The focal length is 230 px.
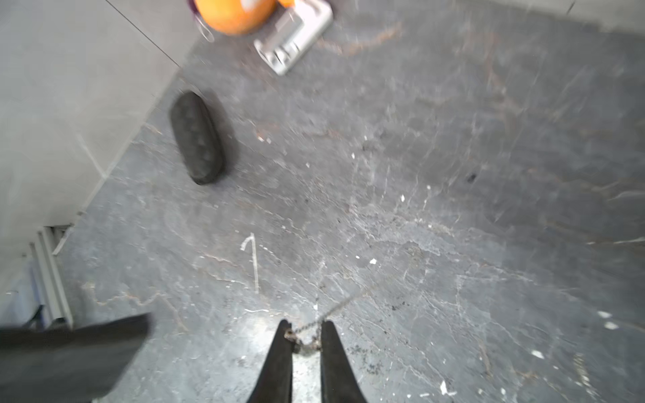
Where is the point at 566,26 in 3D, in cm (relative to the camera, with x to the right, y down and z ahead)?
(24.4, -15.5, 21.5)

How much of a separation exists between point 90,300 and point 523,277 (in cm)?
59.4

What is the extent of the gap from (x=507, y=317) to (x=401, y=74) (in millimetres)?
248

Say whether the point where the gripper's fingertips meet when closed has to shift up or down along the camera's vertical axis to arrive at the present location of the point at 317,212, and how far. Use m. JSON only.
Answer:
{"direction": "up", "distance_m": 0.039}

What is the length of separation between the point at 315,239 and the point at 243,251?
10.0cm

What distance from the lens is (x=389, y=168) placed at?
0.811 feet

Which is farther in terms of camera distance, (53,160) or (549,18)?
(53,160)

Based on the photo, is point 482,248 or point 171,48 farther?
point 171,48

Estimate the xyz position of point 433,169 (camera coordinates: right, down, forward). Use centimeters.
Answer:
(12.6, -3.1, 23.2)

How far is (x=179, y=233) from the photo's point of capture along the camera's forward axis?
13.40 inches

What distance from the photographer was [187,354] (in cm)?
29.2

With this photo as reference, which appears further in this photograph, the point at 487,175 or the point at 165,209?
the point at 165,209

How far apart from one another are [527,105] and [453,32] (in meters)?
0.109

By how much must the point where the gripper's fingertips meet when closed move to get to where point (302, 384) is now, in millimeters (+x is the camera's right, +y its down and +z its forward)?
(-13, 126, 141)

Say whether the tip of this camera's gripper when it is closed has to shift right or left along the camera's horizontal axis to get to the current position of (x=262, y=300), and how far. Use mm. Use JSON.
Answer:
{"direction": "left", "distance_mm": 63}

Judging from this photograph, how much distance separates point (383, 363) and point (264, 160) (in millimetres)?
255

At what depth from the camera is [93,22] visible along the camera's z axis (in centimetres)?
38.4

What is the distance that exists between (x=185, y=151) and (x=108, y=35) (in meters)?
0.292

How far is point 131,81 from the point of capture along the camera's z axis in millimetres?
459

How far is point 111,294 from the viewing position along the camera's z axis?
36.7 cm

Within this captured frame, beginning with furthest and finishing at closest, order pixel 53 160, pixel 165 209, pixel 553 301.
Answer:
pixel 53 160 > pixel 165 209 > pixel 553 301

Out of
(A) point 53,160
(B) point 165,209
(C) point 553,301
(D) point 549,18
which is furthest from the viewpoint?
(A) point 53,160

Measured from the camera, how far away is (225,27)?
337 mm

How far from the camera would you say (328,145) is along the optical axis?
28.0cm

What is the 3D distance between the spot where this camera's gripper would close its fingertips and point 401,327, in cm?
15.7

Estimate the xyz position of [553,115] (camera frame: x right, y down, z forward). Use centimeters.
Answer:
(22.0, -7.3, 20.4)

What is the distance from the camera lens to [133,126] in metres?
0.503
